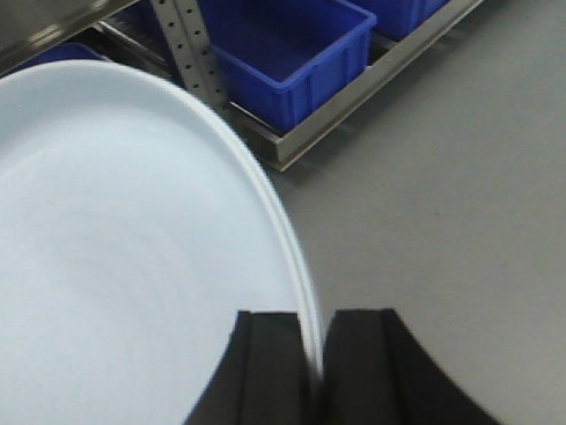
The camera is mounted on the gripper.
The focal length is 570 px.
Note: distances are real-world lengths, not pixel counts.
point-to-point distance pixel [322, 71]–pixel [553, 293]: 0.743 metres
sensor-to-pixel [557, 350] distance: 1.077 metres
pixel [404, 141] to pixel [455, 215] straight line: 0.318 metres
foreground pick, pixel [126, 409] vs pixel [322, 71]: pixel [126, 409]
